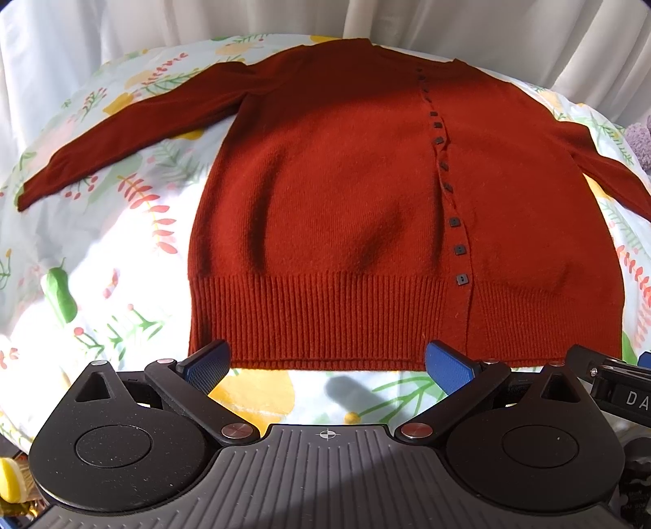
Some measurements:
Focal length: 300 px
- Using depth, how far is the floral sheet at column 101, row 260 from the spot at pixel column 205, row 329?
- 14.3 cm
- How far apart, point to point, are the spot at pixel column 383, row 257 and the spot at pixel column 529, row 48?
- 61.1 cm
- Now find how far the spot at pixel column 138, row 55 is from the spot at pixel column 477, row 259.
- 75.3 cm
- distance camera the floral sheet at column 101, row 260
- 24.0 cm
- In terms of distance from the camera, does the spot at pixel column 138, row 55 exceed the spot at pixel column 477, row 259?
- yes
